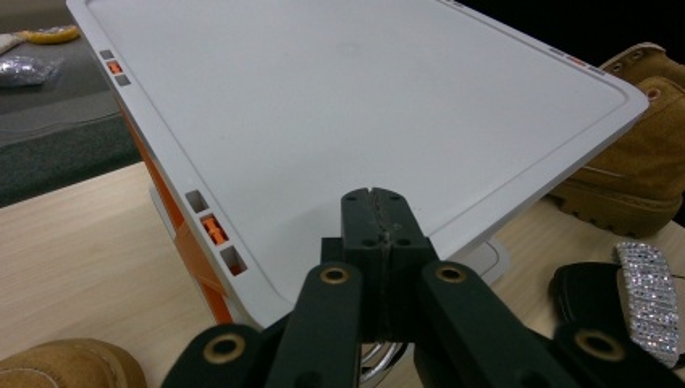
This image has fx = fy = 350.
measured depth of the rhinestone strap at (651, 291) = 0.269 metres
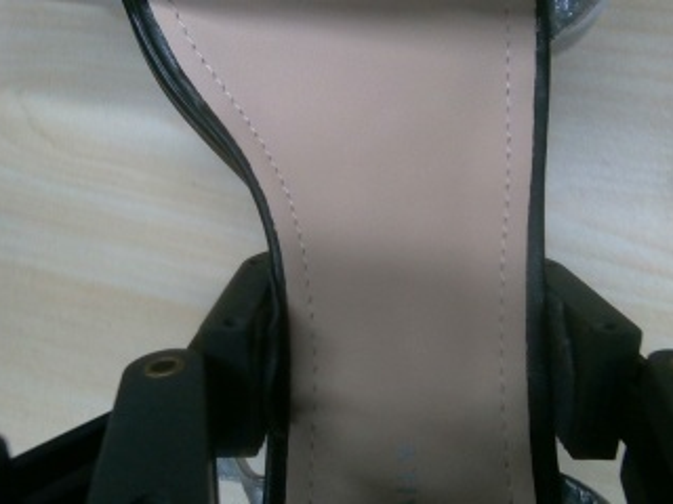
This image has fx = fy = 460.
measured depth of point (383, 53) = 0.076 metres
